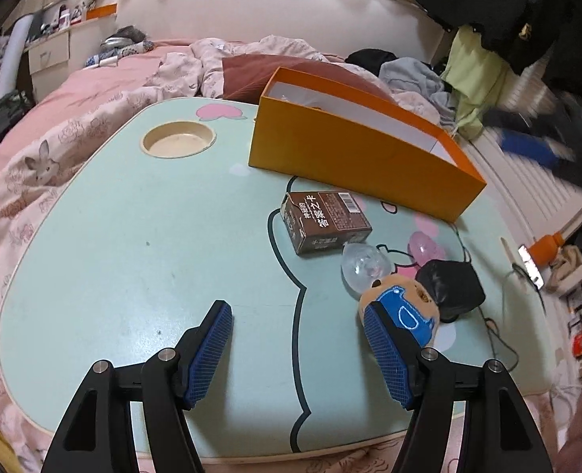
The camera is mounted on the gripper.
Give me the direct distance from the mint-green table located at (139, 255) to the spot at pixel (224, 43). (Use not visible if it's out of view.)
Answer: about 0.926 m
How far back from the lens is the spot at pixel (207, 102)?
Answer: about 0.283 m
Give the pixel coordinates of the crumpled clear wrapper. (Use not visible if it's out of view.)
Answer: not visible
